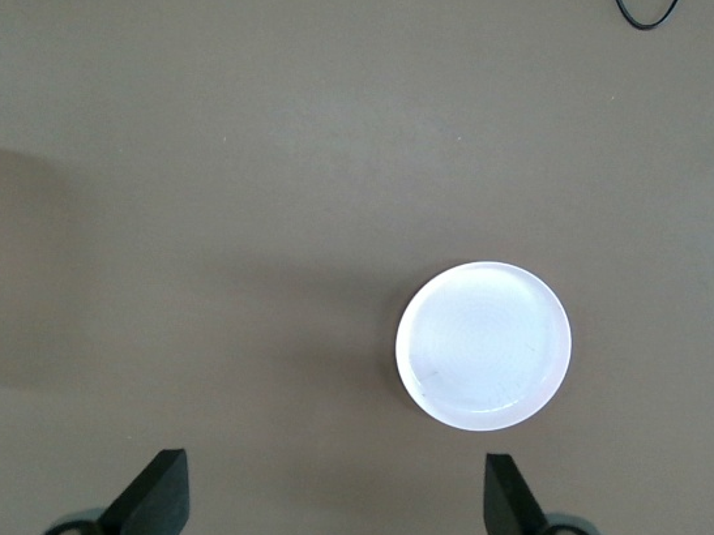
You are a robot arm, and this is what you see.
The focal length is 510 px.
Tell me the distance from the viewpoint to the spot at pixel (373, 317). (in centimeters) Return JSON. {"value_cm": 54.5}
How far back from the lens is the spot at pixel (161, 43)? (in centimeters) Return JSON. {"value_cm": 51.6}
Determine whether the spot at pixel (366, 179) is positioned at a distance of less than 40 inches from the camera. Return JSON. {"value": true}
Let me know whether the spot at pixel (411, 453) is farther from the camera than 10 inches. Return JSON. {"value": true}
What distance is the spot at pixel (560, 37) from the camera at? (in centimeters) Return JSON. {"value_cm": 49.7}
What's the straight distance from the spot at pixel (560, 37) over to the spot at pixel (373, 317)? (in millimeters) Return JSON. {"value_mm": 341}
